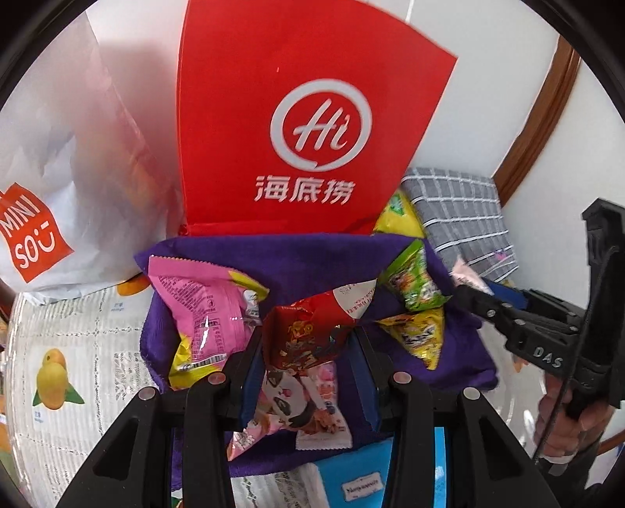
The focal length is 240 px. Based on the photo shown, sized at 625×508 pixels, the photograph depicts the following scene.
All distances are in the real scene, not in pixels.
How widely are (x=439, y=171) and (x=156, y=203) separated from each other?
425mm

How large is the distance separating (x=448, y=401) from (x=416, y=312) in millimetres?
164

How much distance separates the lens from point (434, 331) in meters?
0.198

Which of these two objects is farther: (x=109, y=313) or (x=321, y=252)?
(x=321, y=252)

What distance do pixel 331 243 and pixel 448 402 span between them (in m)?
0.219

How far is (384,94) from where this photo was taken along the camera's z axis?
5.85 inches

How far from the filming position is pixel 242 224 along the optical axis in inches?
9.02

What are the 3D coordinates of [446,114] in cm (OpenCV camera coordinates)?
(23.5, -26.6, 29.1)

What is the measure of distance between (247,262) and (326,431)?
17.4cm

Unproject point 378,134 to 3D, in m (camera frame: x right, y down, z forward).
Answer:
(0.063, -0.122, 0.182)

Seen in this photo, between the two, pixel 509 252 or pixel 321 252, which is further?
pixel 509 252

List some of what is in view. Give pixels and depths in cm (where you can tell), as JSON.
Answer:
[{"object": "fruit-print sheet", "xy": [59, 352]}, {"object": "red packet", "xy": [309, 332], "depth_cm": 9.7}]

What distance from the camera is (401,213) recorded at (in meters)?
0.316

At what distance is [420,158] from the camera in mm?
358

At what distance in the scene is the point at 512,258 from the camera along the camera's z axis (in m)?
0.401

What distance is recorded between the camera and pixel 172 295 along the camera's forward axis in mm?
158

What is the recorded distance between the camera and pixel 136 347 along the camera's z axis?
0.168 meters

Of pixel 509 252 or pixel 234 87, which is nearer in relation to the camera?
pixel 234 87
